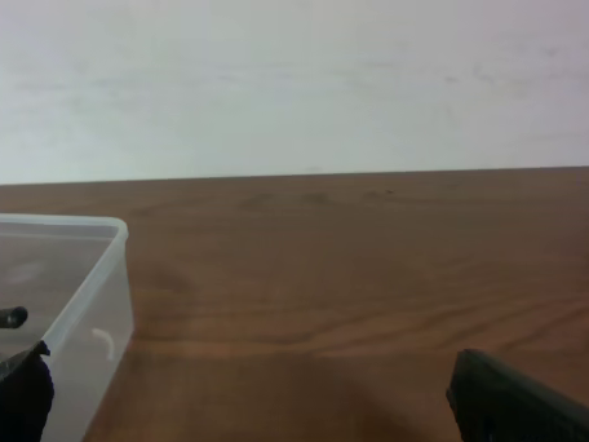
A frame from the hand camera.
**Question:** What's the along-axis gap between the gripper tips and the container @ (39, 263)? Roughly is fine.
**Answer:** Roughly 9 in ahead of the tips.

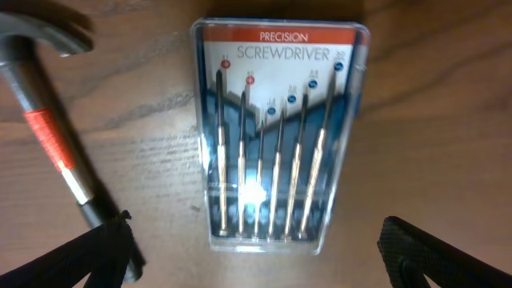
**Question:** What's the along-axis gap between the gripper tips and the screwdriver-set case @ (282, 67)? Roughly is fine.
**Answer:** Roughly 2 in ahead of the tips.

